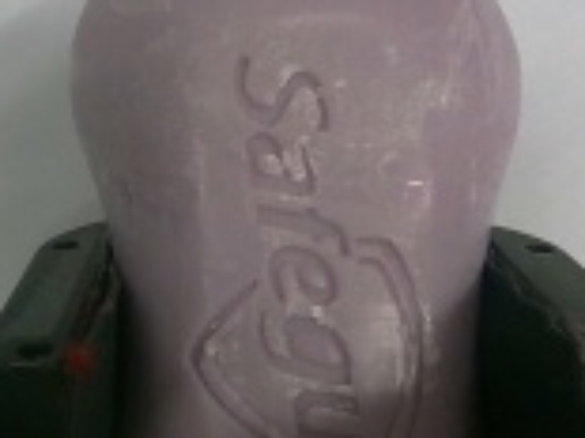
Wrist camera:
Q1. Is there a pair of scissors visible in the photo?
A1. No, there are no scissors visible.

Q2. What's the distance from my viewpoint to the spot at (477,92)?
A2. about 0.086 m

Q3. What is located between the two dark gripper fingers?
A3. A mauve bar of soap

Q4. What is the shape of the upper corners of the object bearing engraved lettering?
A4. Rounded

